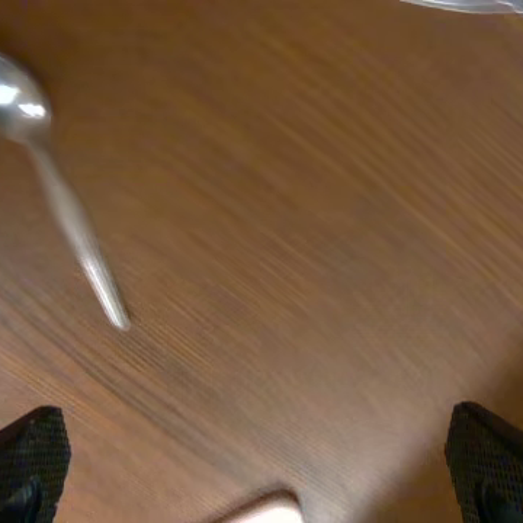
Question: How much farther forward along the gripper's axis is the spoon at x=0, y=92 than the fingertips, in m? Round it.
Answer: 0.17 metres

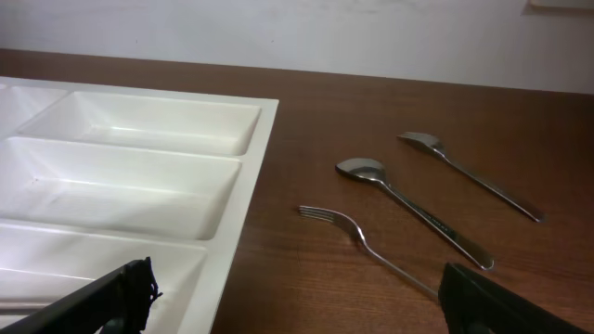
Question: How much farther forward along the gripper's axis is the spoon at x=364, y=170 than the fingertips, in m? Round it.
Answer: 0.25 metres

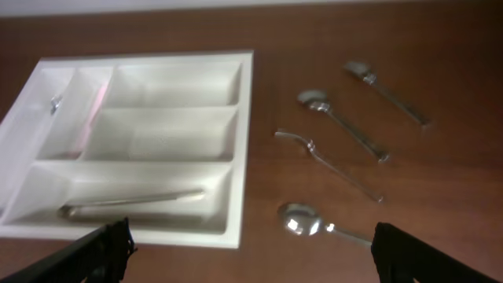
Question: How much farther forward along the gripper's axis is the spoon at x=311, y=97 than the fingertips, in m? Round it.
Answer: 0.38 metres

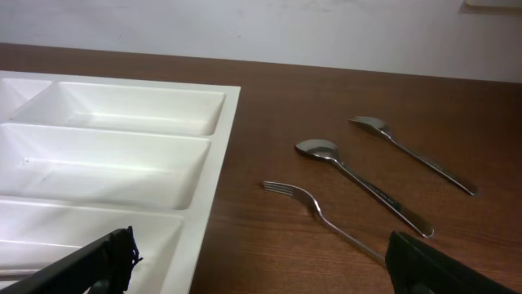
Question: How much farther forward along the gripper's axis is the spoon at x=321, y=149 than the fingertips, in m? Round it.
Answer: 0.25 metres

